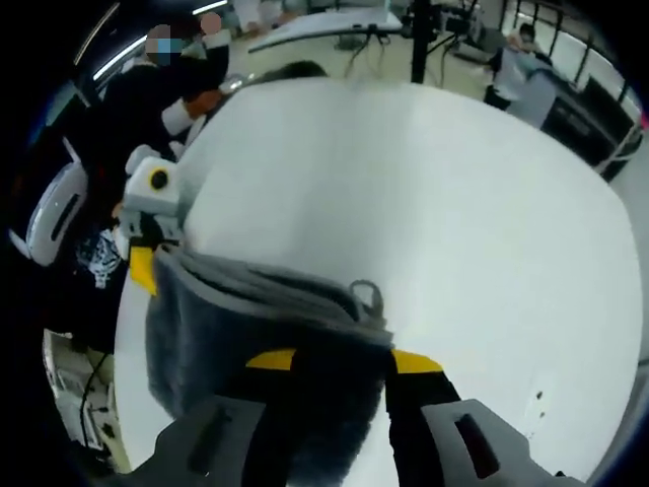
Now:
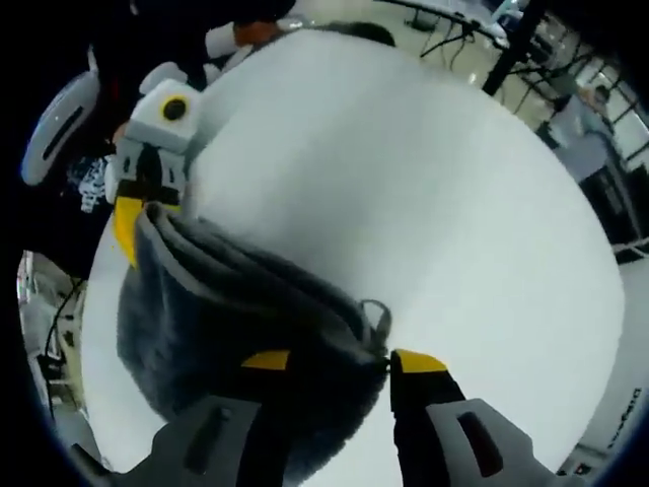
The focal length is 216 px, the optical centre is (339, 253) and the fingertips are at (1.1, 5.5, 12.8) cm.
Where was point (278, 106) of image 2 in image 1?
[239, 157]
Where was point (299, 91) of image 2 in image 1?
[253, 140]
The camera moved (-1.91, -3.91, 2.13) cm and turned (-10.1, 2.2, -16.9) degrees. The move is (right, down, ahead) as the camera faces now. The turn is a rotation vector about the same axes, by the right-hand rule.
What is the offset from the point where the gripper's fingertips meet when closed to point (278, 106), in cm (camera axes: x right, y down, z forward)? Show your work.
In image 1: (239, 157)
Lens distortion: too large to triangulate
Depth by eye: about 19.7 cm
Right of the camera: about -7.0 cm
Down from the camera: about -16.9 cm
From the fingertips = (right, down, depth) - fingertips = (-7.0, -16.9, 19.7) - (1.1, 5.5, 12.8) = (-8.1, -22.4, 6.9) cm
Between the fingers? no
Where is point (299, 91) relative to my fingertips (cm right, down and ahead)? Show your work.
In image 1: (253, 140)
Lens distortion: too large to triangulate
Depth by eye: about 20.3 cm
Right of the camera: about -4.8 cm
Down from the camera: about -19.5 cm
From the fingertips = (right, down, depth) - fingertips = (-4.8, -19.5, 20.3) - (1.1, 5.5, 12.8) = (-5.9, -25.0, 7.5) cm
Between the fingers? no
